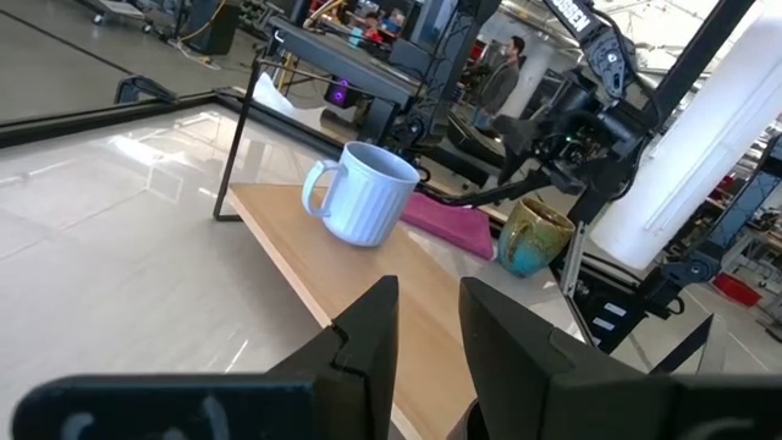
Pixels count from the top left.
Q1. how far do the fingers have to go forward to get to the mug at (375, 179)
A1. 275 millimetres.

Q2. Left of the end effector or right of it, where's the mug at (375, 179)?
A2. Left.

